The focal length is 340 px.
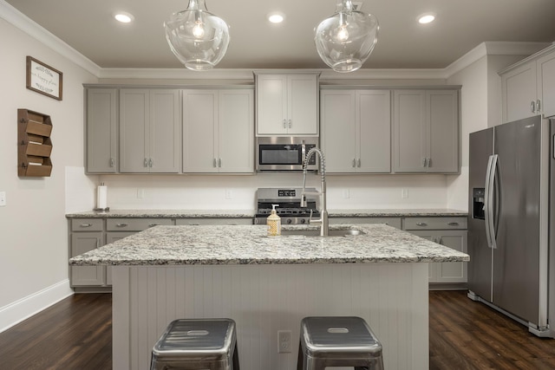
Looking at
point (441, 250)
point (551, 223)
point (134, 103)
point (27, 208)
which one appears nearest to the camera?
point (441, 250)

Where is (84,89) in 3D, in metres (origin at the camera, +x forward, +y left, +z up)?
(4.01, 2.30, 1.14)

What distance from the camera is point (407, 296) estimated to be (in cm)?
178

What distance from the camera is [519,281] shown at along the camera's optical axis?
9.25 feet

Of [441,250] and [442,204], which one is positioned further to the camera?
[442,204]

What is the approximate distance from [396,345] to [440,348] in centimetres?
94

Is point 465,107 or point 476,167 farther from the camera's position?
point 465,107

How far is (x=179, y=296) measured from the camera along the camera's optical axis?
175 cm

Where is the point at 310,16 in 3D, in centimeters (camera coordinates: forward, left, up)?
(303, -29, 152)

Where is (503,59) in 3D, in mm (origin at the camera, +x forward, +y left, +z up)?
(3652, -2458, 1368)

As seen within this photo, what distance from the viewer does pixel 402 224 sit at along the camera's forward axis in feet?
12.5

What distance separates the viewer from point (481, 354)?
237 centimetres

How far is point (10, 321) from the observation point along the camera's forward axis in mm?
2848

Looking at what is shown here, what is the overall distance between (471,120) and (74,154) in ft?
15.1

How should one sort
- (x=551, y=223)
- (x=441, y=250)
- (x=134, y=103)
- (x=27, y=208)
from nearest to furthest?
(x=441, y=250) → (x=551, y=223) → (x=27, y=208) → (x=134, y=103)

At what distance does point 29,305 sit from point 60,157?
1485mm

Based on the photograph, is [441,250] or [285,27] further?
[285,27]

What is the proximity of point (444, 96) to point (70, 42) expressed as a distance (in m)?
4.27

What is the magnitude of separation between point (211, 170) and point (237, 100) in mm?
906

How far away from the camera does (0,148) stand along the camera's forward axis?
9.09ft

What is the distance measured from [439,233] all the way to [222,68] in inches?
129

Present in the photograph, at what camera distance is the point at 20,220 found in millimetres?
2994

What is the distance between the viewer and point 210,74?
14.1 feet
